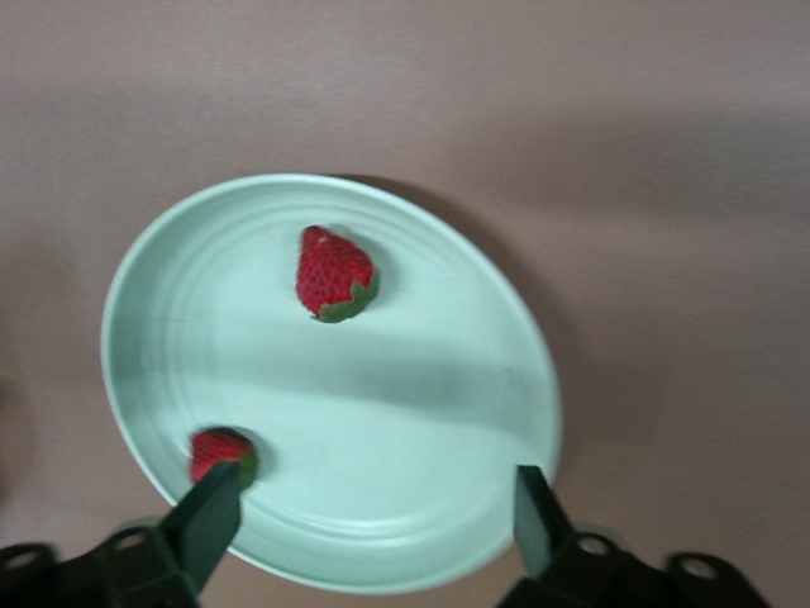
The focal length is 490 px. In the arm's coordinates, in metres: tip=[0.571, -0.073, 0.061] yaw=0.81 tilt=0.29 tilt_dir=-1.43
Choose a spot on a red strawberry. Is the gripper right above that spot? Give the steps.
Red strawberry: pixel (338, 278)
Going straight down, the gripper lands at: (411, 404)
Error right in the image ≈ -0.021 m
Error up in the image ≈ 0.066 m
Image right, in the arm's axes = (cos(yaw), sin(yaw)) = (cos(0.81), sin(0.81)) = (0.689, 0.724)
Image up, in the arm's axes = (-sin(yaw), cos(yaw)) = (-0.724, 0.689)
Move = error right · image right + error up · image up = -0.021 · (0.689, 0.724) + 0.066 · (-0.724, 0.689) = (-0.062, 0.030) m
Target = tip + move = (0.571, -0.073) + (-0.062, 0.030) = (0.509, -0.043) m
Distance to move = √((-0.062)² + 0.030²) = 0.069 m
Lined up (within 0.02 m)? 0.069 ≥ 0.02, so no
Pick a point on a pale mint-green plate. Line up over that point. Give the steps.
Pale mint-green plate: pixel (392, 418)
Going straight down, the gripper lands at: (411, 404)
Error right in the image ≈ -0.009 m
Error up in the image ≈ -0.008 m
Image right, in the arm's axes = (cos(yaw), sin(yaw)) = (cos(0.81), sin(0.81)) = (0.689, 0.724)
Image up, in the arm's axes = (-sin(yaw), cos(yaw)) = (-0.724, 0.689)
Move = error right · image right + error up · image up = -0.009 · (0.689, 0.724) + (-0.008) · (-0.724, 0.689) = (0.000, -0.012) m
Target = tip + move = (0.571, -0.073) + (0.000, -0.012) = (0.571, -0.085) m
Distance to move = √(0.000² + (-0.012)²) = 0.012 m
Lined up before moving (within 0.02 m)? 0.012 < 0.02, so yes
